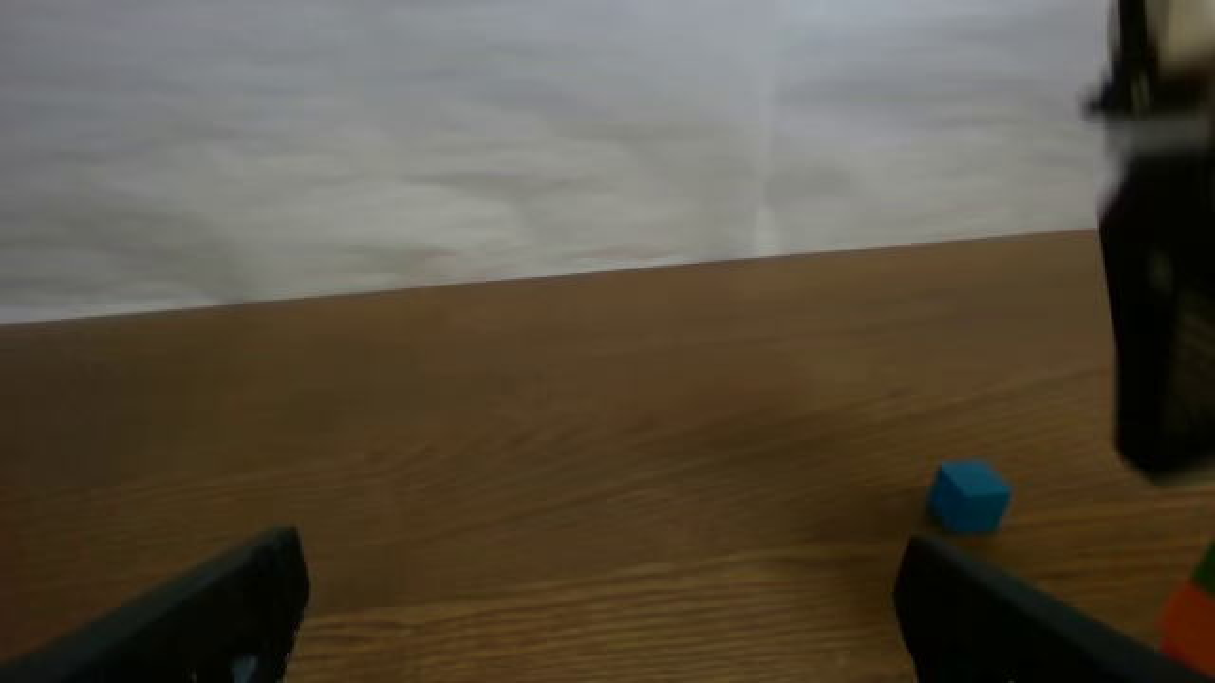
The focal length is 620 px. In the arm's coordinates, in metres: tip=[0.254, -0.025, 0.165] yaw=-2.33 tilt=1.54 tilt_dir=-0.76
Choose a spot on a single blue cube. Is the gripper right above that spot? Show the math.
Single blue cube: pixel (969, 496)
Going straight down, the gripper lands: below the picture
Error right in the picture ~ 0.174 m
Error up in the picture ~ 0.181 m
Picture right, in the arm's axes = (cos(yaw), sin(yaw)) = (cos(-2.33), sin(-2.33)) = (-0.688, -0.725)
Picture up, in the arm's axes = (-sin(yaw), cos(yaw)) = (0.725, -0.688)
Move = error right * picture right + error up * picture up = 0.174 * (-0.688, -0.725) + 0.181 * (0.725, -0.688) = (0.012, -0.251) m
Goal = tip + move = (0.254, -0.025) + (0.012, -0.251) = (0.266, -0.276) m
Distance to move = sqrt(0.012**2 + (-0.251)**2) = 0.251 m
Lined up (within 0.02 m)? 0.251 >= 0.02, so no
